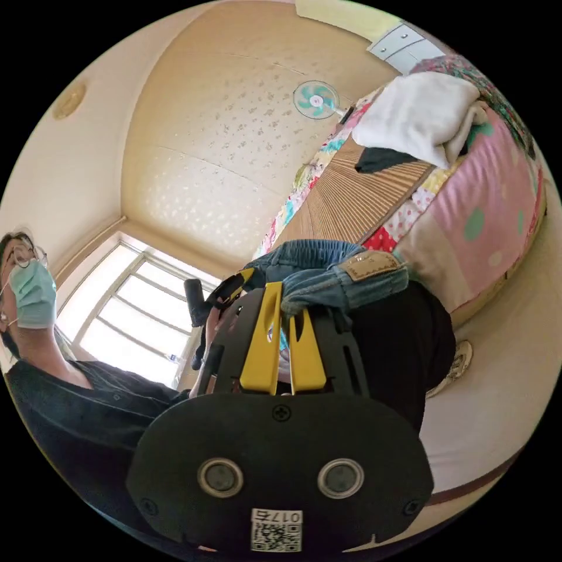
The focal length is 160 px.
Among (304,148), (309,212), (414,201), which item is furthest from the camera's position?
(304,148)

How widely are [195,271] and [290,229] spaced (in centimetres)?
176.9

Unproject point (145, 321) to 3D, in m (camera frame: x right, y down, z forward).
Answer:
(-1.647, 0.421, 1.549)

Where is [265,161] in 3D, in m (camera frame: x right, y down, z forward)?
(-0.171, -1.312, 1.428)

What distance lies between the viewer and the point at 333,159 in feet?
2.545

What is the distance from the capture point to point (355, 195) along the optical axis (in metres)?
0.429

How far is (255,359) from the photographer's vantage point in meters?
0.067

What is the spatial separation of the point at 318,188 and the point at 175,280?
2266 millimetres

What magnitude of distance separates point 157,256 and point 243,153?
1900mm

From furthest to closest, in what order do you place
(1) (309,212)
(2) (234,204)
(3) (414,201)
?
(2) (234,204), (1) (309,212), (3) (414,201)

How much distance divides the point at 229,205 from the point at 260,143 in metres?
0.813

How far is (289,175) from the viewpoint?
152.3cm

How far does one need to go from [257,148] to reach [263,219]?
841mm

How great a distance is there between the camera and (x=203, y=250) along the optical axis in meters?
2.292

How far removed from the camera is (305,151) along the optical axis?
52.14 inches

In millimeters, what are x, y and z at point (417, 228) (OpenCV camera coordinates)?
(237, -101, 216)

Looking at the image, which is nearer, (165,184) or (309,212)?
(309,212)

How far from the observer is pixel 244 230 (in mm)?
2031

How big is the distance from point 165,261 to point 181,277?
1.183 feet

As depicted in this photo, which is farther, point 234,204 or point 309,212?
point 234,204

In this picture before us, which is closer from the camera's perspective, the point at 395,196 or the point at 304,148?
the point at 395,196

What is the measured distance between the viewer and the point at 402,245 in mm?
248

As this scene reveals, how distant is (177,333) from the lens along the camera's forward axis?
1.700m
